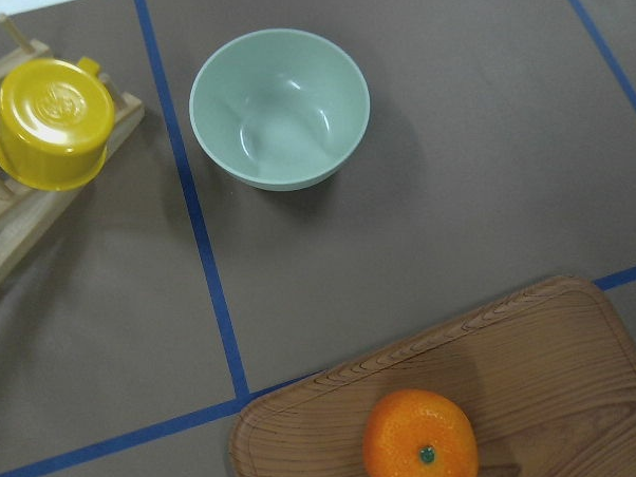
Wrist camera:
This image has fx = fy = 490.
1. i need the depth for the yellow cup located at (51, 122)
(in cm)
30.3 cm
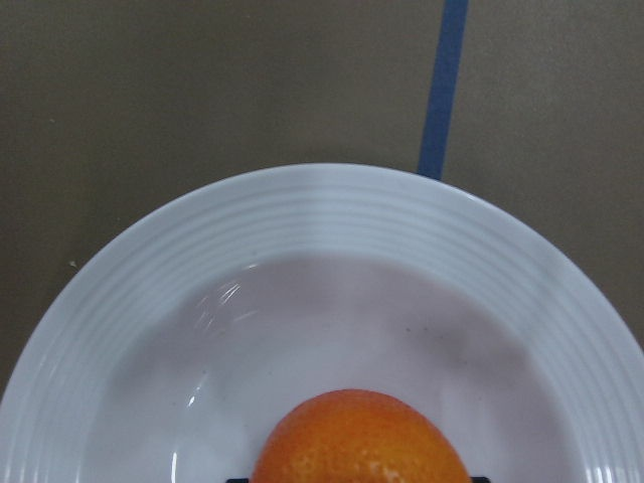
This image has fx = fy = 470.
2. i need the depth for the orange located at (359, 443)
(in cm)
12.9 cm
